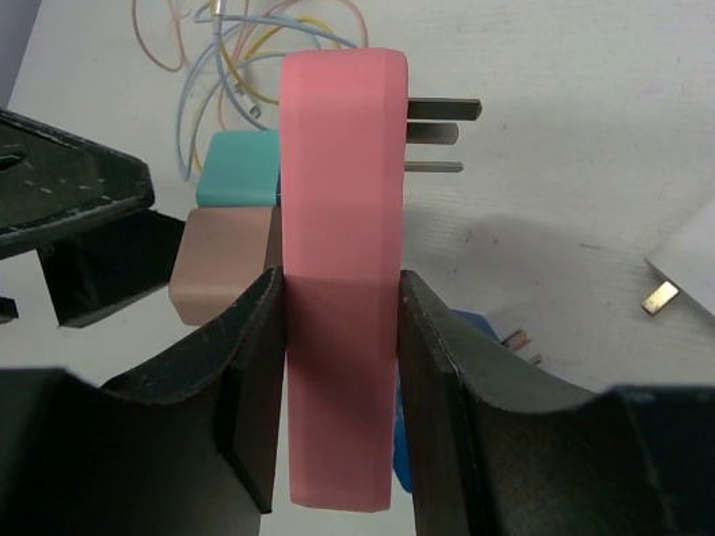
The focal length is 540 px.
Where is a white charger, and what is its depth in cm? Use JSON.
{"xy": [714, 261], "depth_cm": 20.9}
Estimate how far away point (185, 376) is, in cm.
7.6
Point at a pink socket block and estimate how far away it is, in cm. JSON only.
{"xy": [343, 102], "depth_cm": 12.0}
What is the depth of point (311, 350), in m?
0.139
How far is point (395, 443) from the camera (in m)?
0.224
